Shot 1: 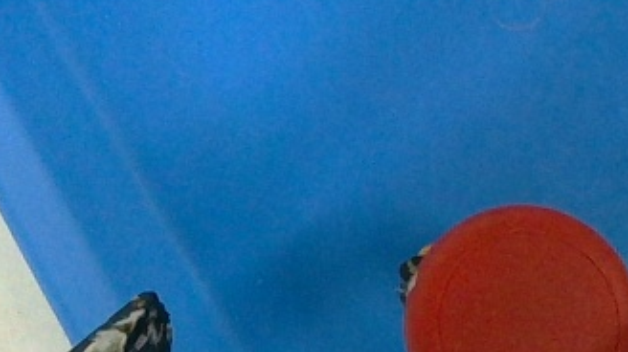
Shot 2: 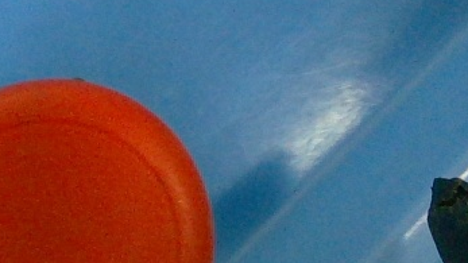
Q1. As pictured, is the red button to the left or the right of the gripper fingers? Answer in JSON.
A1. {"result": "left"}

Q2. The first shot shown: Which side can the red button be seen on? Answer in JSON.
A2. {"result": "right"}

